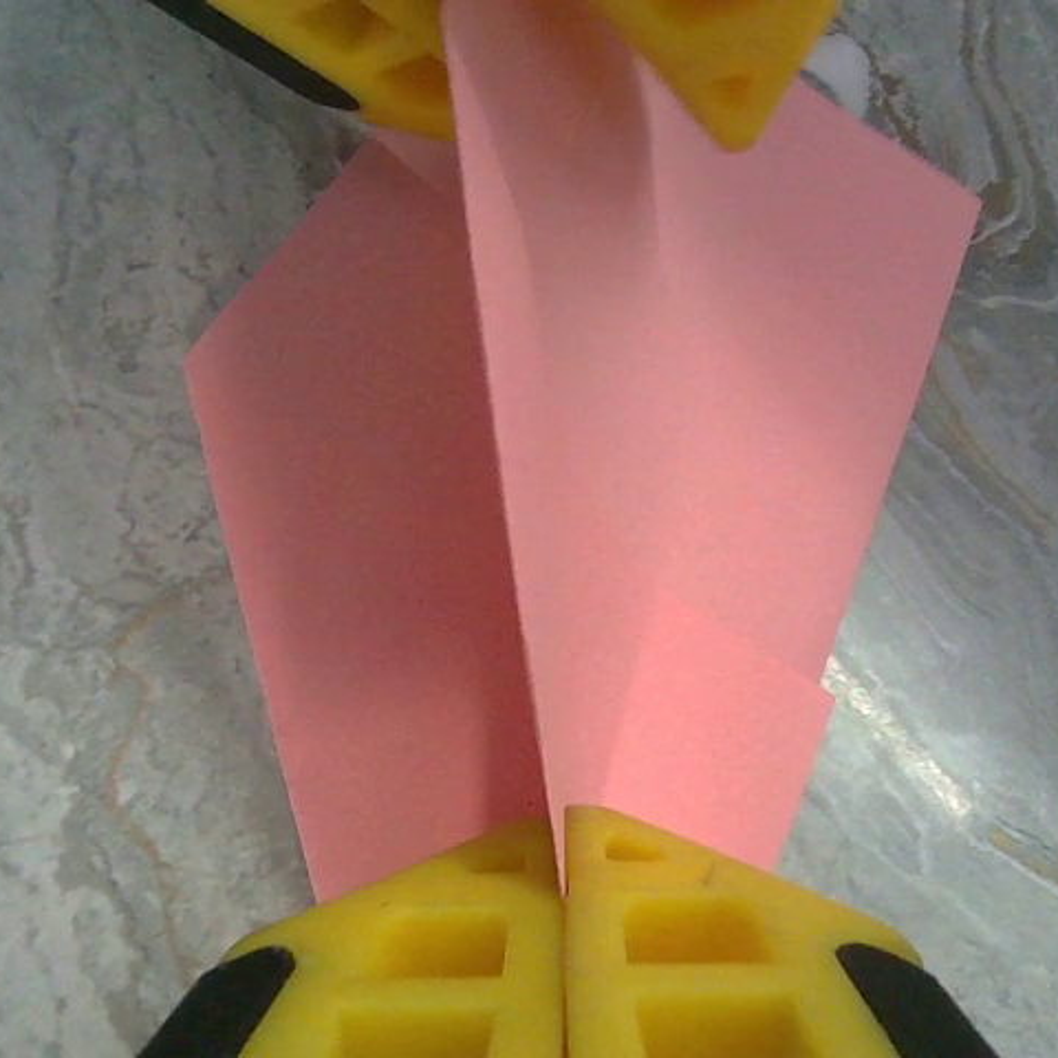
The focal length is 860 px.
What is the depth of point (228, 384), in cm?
11.5
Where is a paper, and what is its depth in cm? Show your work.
Position in the image: (688, 501)
Edge pixels: (189, 375), (856, 570)
Apparent span = √((856 - 189)² + (570 - 375)²) = 695 px
Real span ≈ 10.0 cm
Depth = focal length · real span / apparent span = 860 · 10.0 / 695 = 12.4 cm
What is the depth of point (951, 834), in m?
0.121
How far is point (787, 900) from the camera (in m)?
0.071
